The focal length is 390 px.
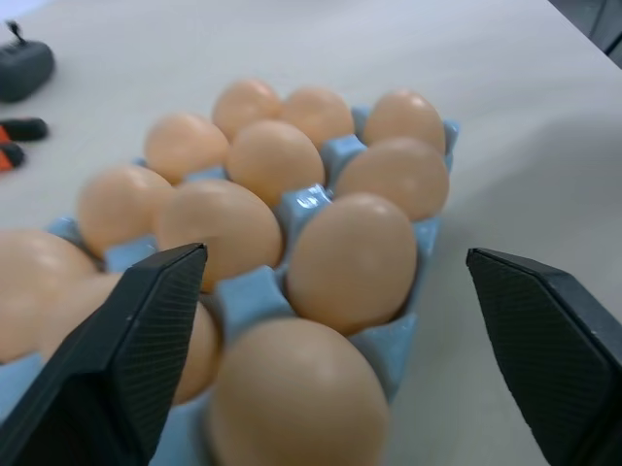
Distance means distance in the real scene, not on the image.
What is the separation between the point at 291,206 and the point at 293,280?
3.6 centimetres

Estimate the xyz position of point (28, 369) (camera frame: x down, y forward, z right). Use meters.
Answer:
(0.041, 0.114, -0.085)

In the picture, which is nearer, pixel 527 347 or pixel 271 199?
pixel 527 347

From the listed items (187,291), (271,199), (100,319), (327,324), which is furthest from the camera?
(271,199)

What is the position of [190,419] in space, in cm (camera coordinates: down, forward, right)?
(4.7, 9.6, -3.0)

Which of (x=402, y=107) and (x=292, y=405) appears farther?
(x=402, y=107)

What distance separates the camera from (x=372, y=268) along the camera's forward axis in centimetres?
11.5

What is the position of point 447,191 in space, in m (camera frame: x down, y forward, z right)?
(-0.017, 0.153, 0.054)

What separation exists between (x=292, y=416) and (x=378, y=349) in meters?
0.038

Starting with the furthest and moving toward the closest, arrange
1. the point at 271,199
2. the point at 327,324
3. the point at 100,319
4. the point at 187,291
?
the point at 271,199, the point at 327,324, the point at 187,291, the point at 100,319

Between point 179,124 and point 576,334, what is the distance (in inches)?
6.93

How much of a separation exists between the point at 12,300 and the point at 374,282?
119mm

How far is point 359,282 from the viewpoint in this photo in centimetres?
11.5

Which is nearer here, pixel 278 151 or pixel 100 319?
pixel 100 319

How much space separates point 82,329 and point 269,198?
109 mm

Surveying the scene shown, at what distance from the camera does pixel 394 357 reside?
0.111m

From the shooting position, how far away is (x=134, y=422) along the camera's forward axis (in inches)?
2.40

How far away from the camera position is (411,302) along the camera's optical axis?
0.413 ft

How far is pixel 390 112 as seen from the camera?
18.9 centimetres

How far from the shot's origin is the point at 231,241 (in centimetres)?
13.1

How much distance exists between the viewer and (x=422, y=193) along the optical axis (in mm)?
146

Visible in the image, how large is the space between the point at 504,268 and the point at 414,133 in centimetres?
11.2

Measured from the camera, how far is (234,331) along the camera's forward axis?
0.114 meters
